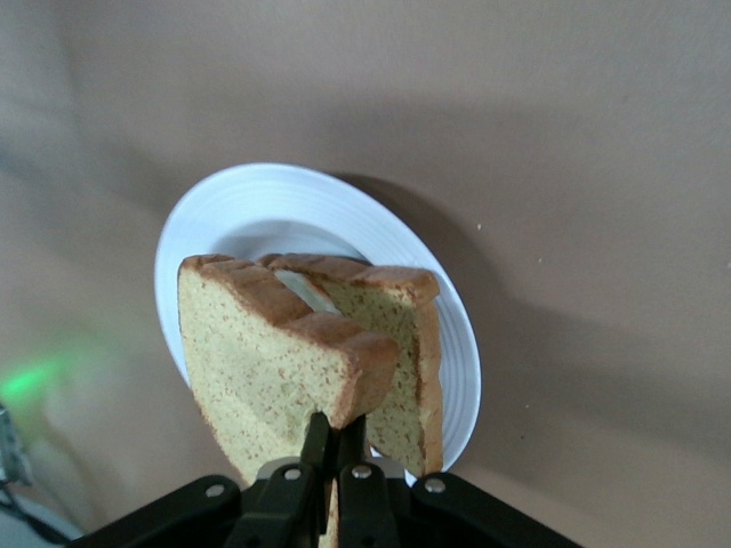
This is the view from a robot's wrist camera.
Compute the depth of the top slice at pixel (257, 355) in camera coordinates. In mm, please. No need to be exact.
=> Around 174 mm
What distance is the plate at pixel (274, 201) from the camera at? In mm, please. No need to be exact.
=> Around 219 mm
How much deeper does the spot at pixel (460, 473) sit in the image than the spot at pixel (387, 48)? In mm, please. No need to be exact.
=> Around 68 mm
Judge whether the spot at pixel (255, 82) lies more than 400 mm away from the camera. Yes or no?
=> No
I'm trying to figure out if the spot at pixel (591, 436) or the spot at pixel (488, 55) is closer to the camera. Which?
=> The spot at pixel (488, 55)
